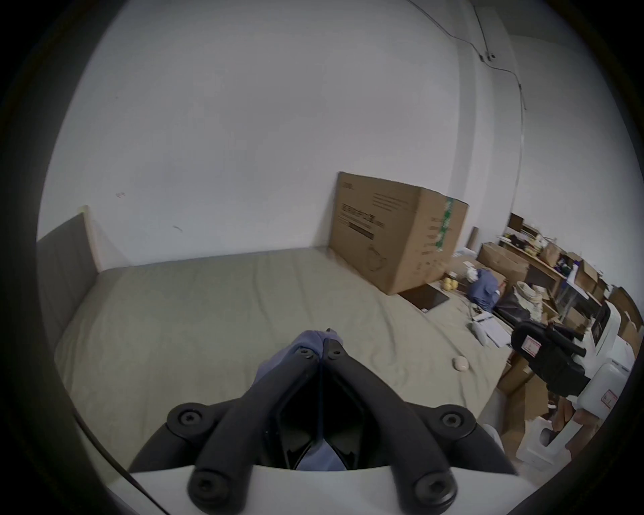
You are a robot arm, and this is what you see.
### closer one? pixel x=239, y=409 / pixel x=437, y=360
pixel x=239, y=409

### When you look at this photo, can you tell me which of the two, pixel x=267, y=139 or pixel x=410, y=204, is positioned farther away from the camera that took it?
pixel x=267, y=139

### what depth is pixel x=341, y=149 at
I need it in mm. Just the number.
1028

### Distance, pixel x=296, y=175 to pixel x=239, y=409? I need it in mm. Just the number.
1078

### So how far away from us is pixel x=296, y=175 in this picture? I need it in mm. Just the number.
989

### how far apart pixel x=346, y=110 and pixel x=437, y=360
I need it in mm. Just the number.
1320

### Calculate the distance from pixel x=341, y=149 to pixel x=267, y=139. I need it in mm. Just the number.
450

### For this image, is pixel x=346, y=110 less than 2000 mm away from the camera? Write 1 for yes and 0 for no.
1

